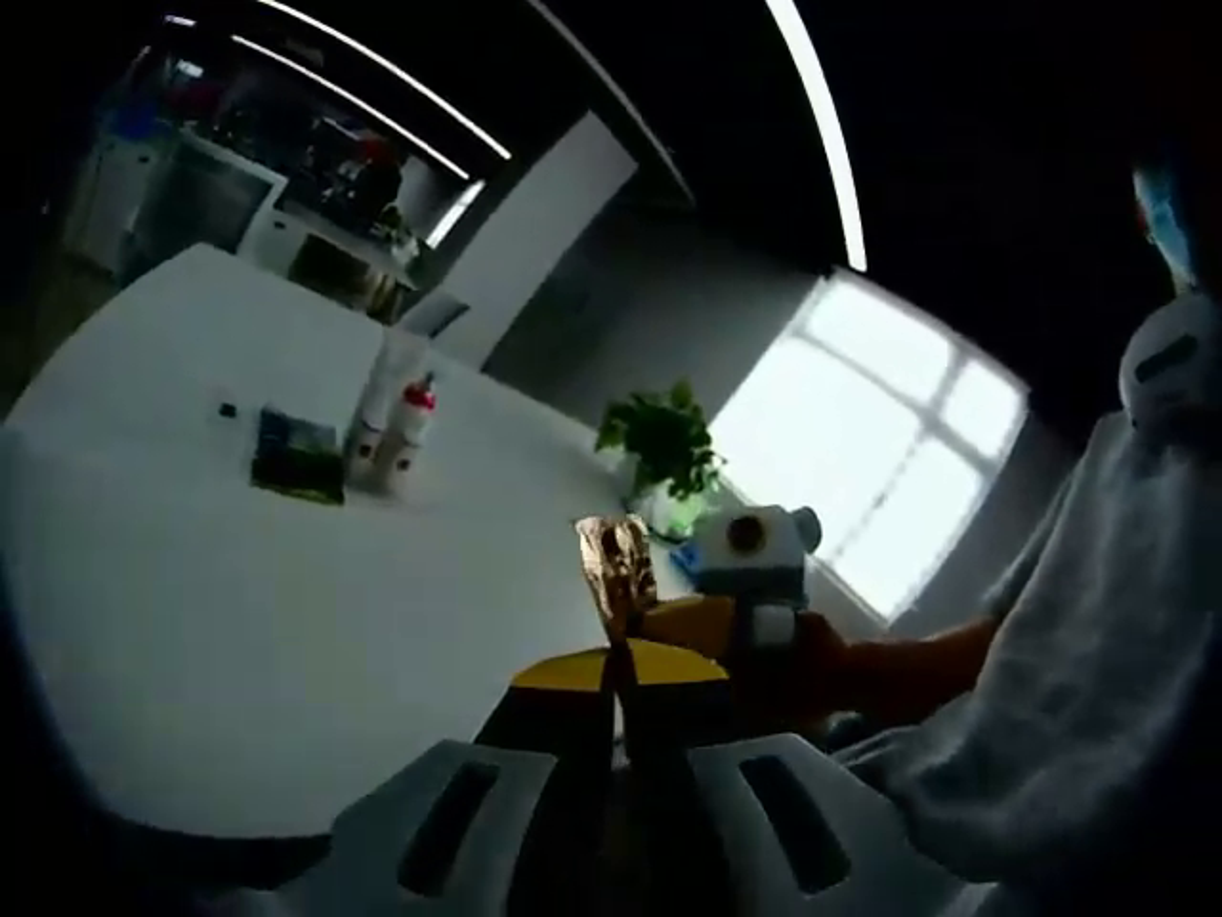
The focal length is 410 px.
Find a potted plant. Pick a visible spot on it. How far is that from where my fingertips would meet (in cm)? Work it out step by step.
Where the fingertips would meet: at (610, 614), depth ≈ 12.4 cm
Potted plant: at (659, 430), depth ≈ 121.7 cm
Ahead = object depth - fingertip depth = 121.7 - 12.4 = 109.3 cm
Right of the fingertips ≈ 12.7 cm
Down from the fingertips ≈ -13.4 cm
Straight-line distance = sqrt(ahead^2 + right^2 + down^2) = sqrt(109.3^2 + 12.7^2 + (-13.4)^2) = 110.8 cm
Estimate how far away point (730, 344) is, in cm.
276.6
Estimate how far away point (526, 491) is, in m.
0.765
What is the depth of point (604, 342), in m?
3.271
